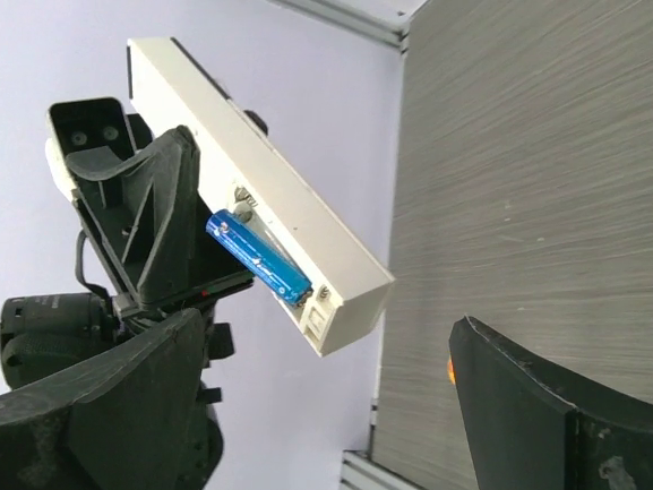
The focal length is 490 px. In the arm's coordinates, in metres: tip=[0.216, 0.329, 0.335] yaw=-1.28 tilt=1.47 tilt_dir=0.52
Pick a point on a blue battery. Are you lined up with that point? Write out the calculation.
Blue battery: at (278, 272)
Where the gripper would land if lowered vertically: (326, 328)
Gap right in the picture ≈ -0.003 m
Gap up in the picture ≈ 0.018 m
Picture right, in the arm's axes = (cos(yaw), sin(yaw)) = (cos(-1.28), sin(-1.28)) = (0.287, -0.958)
Picture up, in the arm's axes = (-sin(yaw), cos(yaw)) = (0.958, 0.287)
Move = gap right × picture right + gap up × picture up = -0.003 × (0.287, -0.958) + 0.018 × (0.958, 0.287) = (0.016, 0.008) m
Target = tip + move = (0.216, 0.329) + (0.016, 0.008) = (0.232, 0.337) m
Distance to move = √(0.016² + 0.008²) = 0.018 m
Lined up (within 0.02 m)? 0.018 < 0.02, so yes
